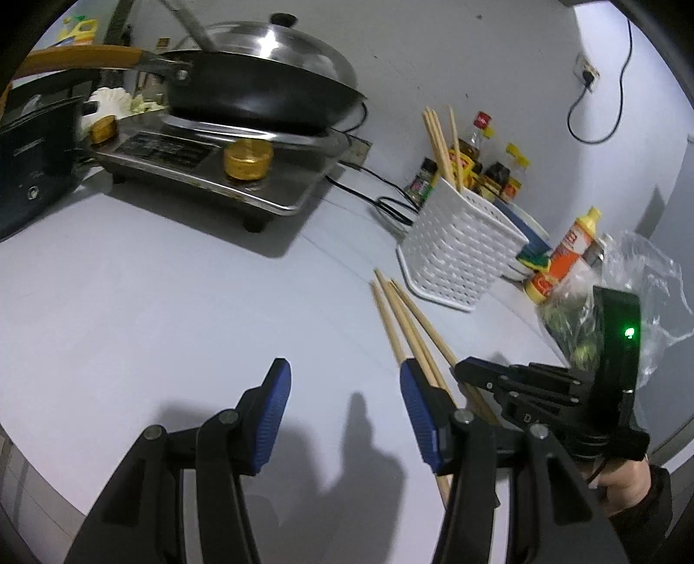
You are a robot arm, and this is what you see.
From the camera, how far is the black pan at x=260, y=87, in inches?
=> Somewhere near 7.7 inches.
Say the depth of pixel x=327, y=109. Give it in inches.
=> 10.4 inches, roughly.
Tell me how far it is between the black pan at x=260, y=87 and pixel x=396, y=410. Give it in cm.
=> About 31.4 centimetres, straight-line.
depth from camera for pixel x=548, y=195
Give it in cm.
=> That's 54.4 centimetres.
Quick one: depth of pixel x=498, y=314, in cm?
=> About 33.6 centimetres from the camera.
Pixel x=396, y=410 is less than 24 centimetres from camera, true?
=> Yes
